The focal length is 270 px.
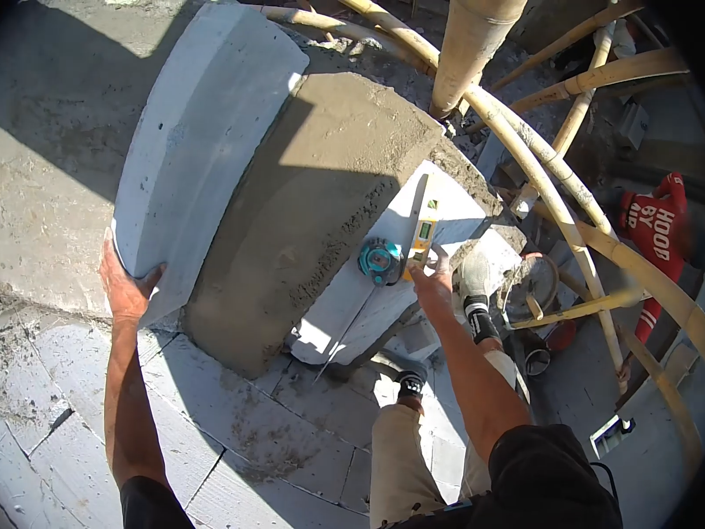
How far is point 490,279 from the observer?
780 mm

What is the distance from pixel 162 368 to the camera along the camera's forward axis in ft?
1.675

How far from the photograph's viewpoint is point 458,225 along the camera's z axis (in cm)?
55.5

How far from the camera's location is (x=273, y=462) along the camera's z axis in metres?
0.492

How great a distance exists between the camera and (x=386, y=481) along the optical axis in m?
0.439

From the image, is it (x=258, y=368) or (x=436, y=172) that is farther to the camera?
(x=258, y=368)

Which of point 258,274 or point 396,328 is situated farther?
point 396,328

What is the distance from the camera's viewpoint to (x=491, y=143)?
6.431 ft

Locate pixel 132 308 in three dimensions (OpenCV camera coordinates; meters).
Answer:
(-0.344, 0.066, 0.316)

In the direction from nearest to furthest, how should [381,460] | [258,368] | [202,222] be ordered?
1. [202,222]
2. [381,460]
3. [258,368]

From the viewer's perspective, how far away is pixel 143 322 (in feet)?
1.405

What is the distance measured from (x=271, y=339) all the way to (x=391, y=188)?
398 millimetres

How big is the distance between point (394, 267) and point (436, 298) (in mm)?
129

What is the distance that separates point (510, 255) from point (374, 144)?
23.96 inches

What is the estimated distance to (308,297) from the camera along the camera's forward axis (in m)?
0.504

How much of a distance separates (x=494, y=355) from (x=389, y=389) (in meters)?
0.504

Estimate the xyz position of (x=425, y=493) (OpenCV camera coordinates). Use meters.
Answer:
(0.173, 0.486, 0.410)

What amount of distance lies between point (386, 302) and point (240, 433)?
0.477 meters

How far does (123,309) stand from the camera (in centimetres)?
30.7

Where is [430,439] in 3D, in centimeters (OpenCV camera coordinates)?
(30.2, 63.5, 81.2)

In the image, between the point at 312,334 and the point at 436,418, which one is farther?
the point at 436,418

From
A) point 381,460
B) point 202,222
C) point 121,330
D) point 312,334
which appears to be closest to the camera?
point 121,330

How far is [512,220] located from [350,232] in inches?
33.92
